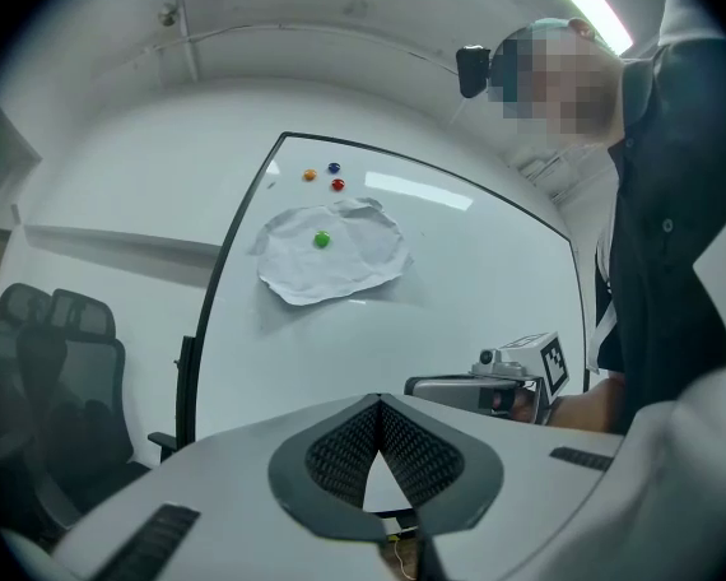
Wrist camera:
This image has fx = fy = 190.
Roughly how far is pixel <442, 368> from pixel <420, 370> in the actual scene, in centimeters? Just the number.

5.0

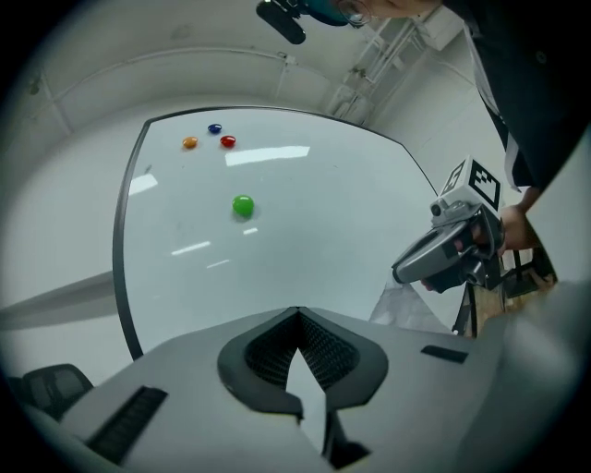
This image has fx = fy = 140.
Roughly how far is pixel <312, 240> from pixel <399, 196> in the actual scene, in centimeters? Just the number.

35.8

